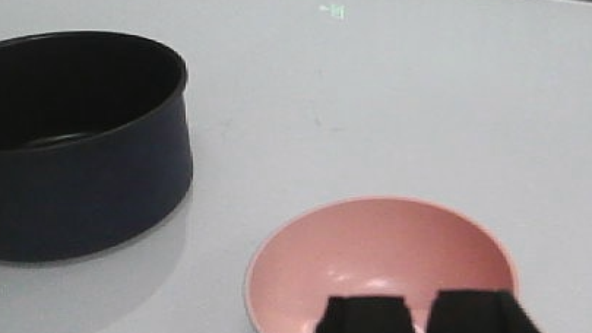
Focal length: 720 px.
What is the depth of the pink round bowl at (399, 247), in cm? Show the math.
Physical size ≈ 13.5 cm
Opposite edges: (247, 308), (495, 239)
Apparent size = √((495 - 247)² + (308 - 239)²) = 257 px
Distance from the camera = focal length · physical size / apparent size = 720 · 13.5 / 257 = 37.8 cm
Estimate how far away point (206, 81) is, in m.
0.662
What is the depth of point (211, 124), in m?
0.594
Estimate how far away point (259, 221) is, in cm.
48.6
